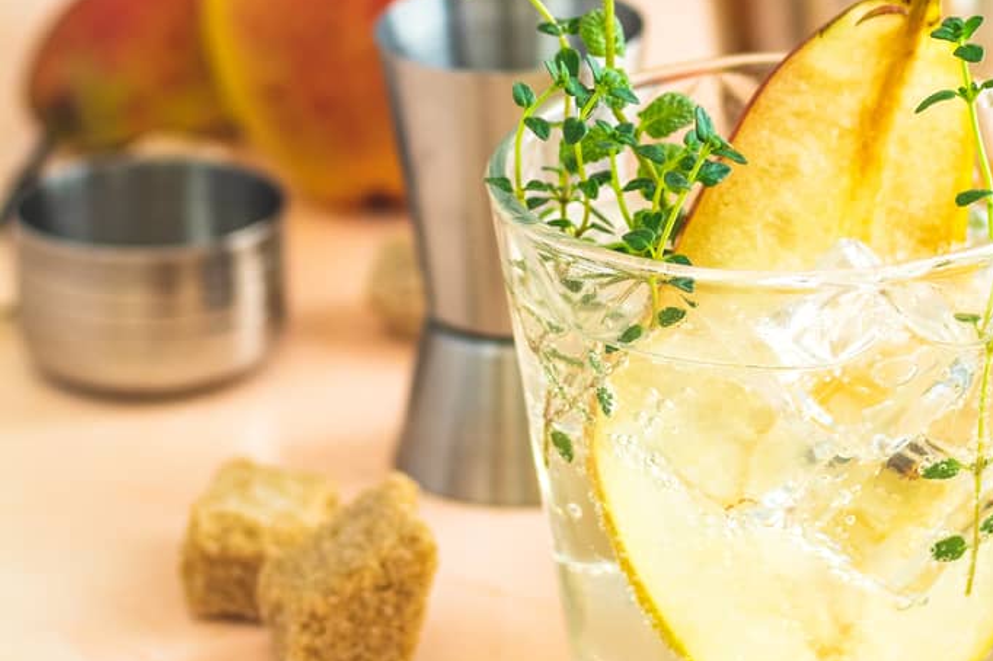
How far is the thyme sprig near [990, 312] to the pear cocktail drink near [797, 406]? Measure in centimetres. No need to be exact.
3 centimetres
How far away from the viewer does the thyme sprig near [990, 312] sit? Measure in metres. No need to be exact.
0.55 metres
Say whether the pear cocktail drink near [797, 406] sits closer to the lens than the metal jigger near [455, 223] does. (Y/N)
Y
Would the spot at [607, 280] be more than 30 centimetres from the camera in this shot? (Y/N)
Y
